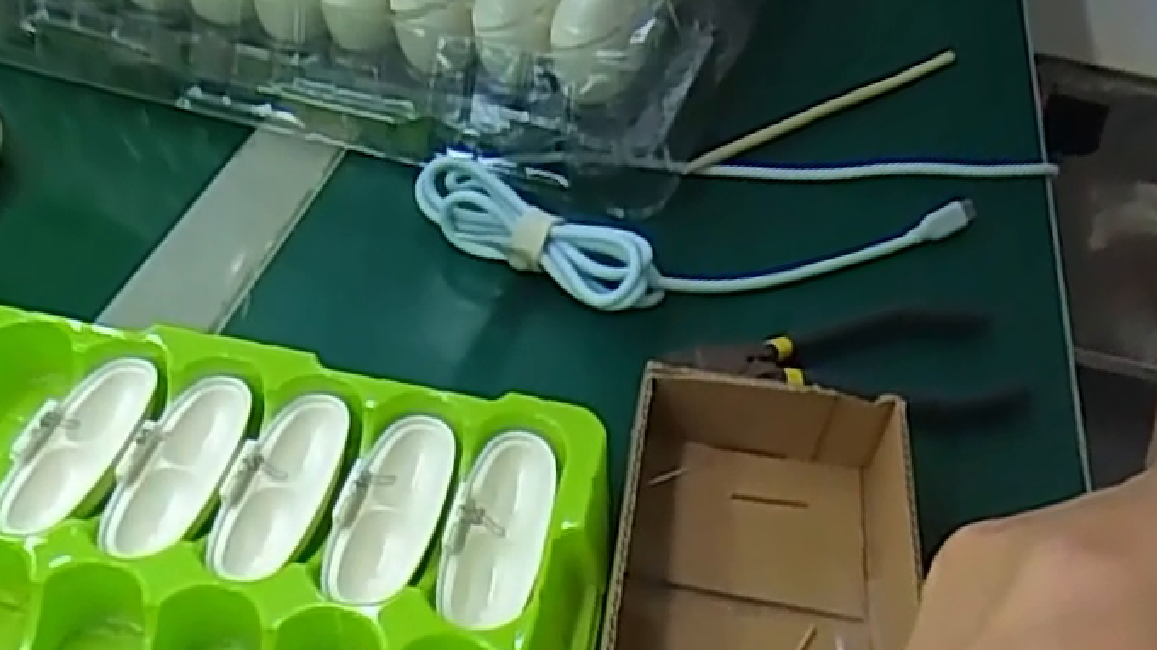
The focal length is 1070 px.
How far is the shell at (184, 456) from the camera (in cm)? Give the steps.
Edges: (226, 375), (121, 558)
Actual size ≈ 6.1 cm
Apparent size = √((226 - 121)² + (558 - 375)²) = 211 px
Depth = focal length × actual size / apparent size = 1070 × 6.1 / 211 = 30.9 cm
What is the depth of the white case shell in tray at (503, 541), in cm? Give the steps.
Edges: (517, 430), (476, 629)
Actual size ≈ 5.7 cm
Apparent size = √((517 - 476)² + (629 - 430)²) = 203 px
Depth = focal length × actual size / apparent size = 1070 × 5.7 / 203 = 30.0 cm
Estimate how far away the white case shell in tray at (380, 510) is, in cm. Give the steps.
Edges: (430, 415), (349, 604)
Actual size ≈ 5.8 cm
Apparent size = √((430 - 349)² + (604 - 415)²) = 206 px
Depth = focal length × actual size / apparent size = 1070 × 5.8 / 206 = 30.1 cm
